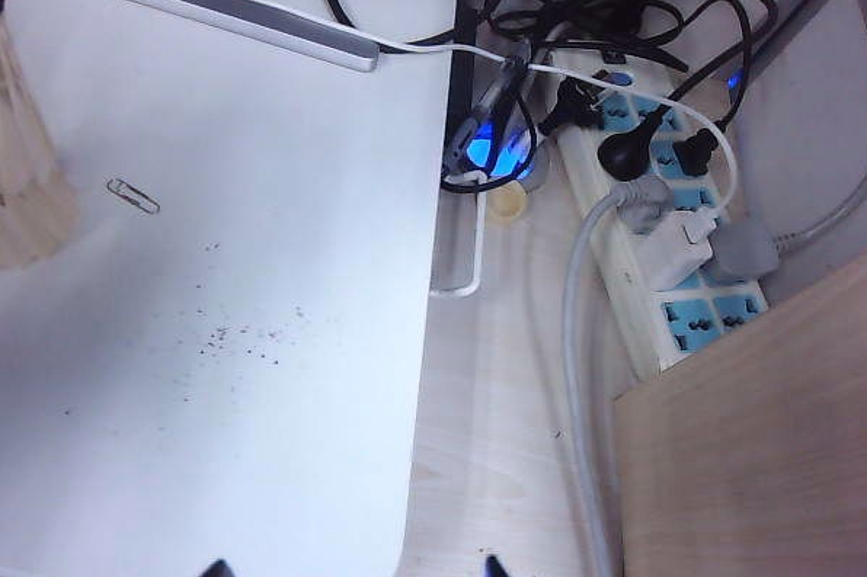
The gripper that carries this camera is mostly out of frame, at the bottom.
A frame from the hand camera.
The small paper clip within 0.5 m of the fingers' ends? yes
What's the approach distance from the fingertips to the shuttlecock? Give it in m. 0.192 m
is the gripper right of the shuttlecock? yes
